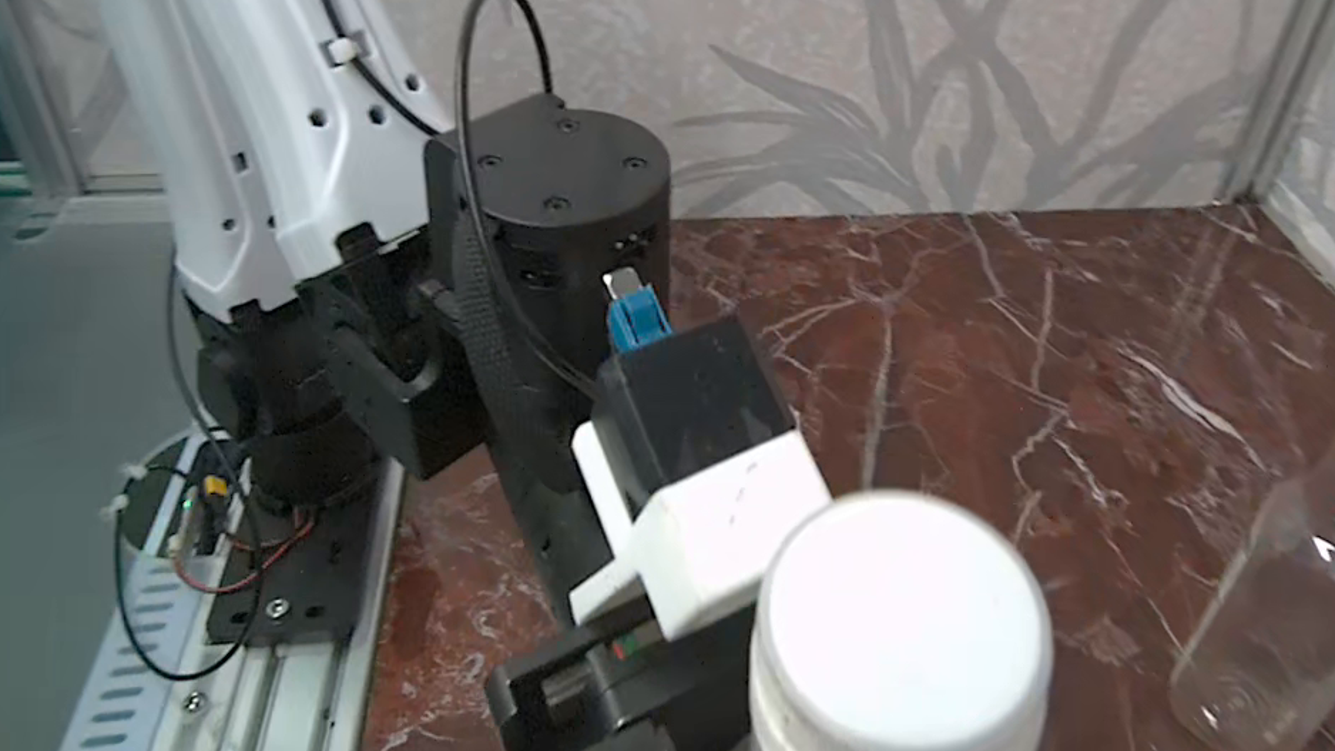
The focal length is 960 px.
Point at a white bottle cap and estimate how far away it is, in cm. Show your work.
Position in the image: (904, 617)
Edges: (752, 674), (1045, 708)
Size in pixels = √((1045 - 752)² + (708 - 674)²) = 295 px
Physical size ≈ 3.7 cm
Distance from the camera = focal length × physical size / size in pixels = 960 × 3.7 / 295 = 12.0 cm
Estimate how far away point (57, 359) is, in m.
0.621
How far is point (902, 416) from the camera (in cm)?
63.7
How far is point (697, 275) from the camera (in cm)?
73.6
